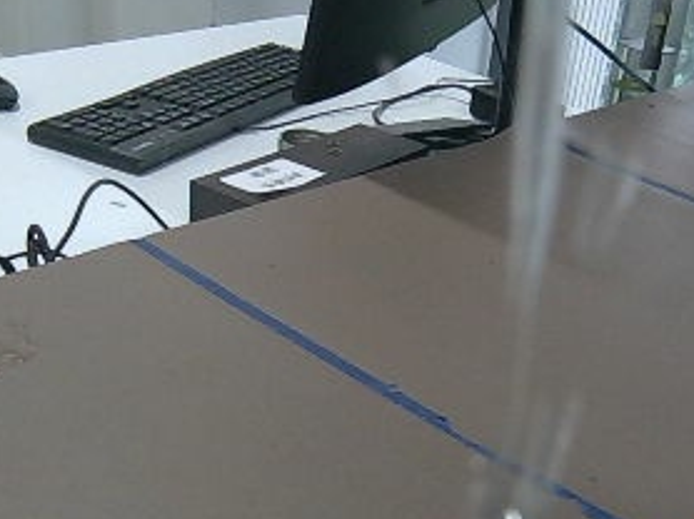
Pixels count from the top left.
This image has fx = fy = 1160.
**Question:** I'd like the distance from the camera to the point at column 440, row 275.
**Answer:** 73.8 cm

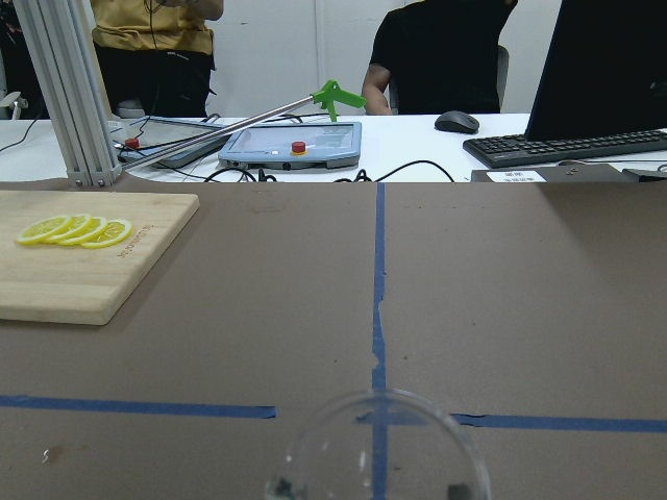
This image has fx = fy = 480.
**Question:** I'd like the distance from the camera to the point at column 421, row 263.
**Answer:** 49.1 cm

